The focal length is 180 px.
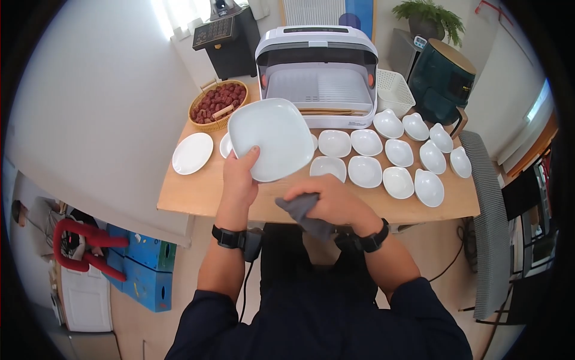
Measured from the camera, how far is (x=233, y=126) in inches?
13.89

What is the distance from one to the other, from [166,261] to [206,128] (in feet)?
3.593

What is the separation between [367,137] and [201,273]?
572 mm

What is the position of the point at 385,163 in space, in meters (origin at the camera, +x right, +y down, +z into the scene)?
(0.302, -0.054, 0.482)

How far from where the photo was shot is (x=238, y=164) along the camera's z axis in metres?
0.337

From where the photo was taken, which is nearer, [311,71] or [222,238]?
[222,238]

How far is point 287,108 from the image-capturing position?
382 millimetres

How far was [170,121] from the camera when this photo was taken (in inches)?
48.20

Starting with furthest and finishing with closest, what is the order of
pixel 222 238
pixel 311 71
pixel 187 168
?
1. pixel 311 71
2. pixel 187 168
3. pixel 222 238

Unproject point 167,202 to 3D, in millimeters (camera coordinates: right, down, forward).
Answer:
(-402, 73, 543)

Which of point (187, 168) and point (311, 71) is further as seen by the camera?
point (311, 71)

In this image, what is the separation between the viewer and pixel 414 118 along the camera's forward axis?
49.4 centimetres

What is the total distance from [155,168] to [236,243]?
1.348 meters

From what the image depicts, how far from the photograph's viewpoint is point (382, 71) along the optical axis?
551mm

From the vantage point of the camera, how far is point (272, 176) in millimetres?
372

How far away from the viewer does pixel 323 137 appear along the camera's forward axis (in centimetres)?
53.8

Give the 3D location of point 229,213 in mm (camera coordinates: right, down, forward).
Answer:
(-102, 60, 331)

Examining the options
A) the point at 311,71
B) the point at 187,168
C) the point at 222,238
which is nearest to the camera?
the point at 222,238

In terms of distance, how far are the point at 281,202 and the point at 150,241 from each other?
1308 mm

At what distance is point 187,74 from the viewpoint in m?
1.126

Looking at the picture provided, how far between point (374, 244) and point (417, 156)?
36.1 cm

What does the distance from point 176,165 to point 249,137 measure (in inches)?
14.59
